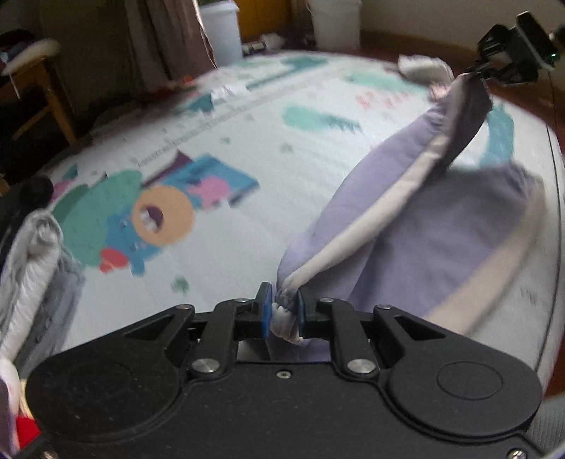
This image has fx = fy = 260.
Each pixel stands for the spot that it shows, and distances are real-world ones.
Input: What distance separates the spot at pixel column 133, row 259 from the spot at pixel column 275, row 58? Reply in plain English.
Output: About 1192 millimeters apart.
Input: Estimate the distance from the camera to the spot at pixel column 206, row 300. Reply in plain English.
Output: About 269 millimeters from the camera.
Input: nearer the camera? the spot at pixel column 274, row 64 or the spot at pixel column 75, row 321
Reply in plain English.
Output: the spot at pixel column 75, row 321
Input: Can you tell how far the spot at pixel column 275, row 58 is from the camera? Reply in plain English.
Output: It's roughly 1105 millimeters from the lens.
Input: How big is the depth gap between the spot at pixel column 351, row 51 and the spot at pixel column 133, row 259? Reply in plain English.
Output: About 847 millimeters further away.
Input: How far away does the spot at pixel column 268, row 24 sit from the point where this was shot? Reply in plain English.
Output: It's roughly 1436 millimeters from the lens.
Input: Tell me how far it is between the spot at pixel column 206, row 300 and the spot at pixel column 268, row 24. Reply in plain English.
Output: Best guess: 1907 millimeters.
